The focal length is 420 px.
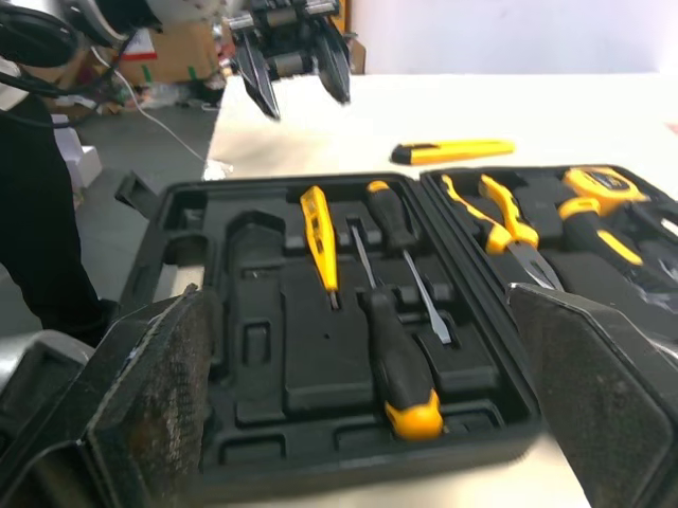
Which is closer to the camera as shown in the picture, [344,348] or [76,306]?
[344,348]

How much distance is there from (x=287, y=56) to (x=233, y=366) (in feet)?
0.840

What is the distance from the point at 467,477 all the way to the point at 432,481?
0.048 ft

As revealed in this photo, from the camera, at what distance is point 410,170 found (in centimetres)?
40.4

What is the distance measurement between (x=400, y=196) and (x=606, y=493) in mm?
271

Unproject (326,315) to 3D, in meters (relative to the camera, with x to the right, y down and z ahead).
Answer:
(-0.006, 0.031, 0.218)

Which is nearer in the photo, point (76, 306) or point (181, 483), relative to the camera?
point (181, 483)

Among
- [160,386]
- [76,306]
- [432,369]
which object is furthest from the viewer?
[76,306]

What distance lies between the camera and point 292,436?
17.3 centimetres

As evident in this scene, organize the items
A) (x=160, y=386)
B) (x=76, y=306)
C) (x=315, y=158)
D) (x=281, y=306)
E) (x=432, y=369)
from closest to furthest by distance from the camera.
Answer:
(x=160, y=386) < (x=432, y=369) < (x=281, y=306) < (x=315, y=158) < (x=76, y=306)

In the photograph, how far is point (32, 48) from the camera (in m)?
0.305

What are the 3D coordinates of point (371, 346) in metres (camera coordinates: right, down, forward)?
(0.015, 0.044, 0.200)

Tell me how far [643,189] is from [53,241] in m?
0.931

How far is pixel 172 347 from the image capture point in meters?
0.070

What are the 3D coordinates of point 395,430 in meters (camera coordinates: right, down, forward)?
(0.023, 0.071, 0.170)

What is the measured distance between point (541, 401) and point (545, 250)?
8.59 inches

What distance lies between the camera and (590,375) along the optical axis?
0.225ft

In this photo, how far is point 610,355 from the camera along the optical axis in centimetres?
6.4

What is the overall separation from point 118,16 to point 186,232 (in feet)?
0.650

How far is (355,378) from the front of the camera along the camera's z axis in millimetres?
187

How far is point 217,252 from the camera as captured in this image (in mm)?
255

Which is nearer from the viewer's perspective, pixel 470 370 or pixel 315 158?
pixel 470 370

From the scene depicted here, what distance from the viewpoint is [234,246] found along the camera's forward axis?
277mm
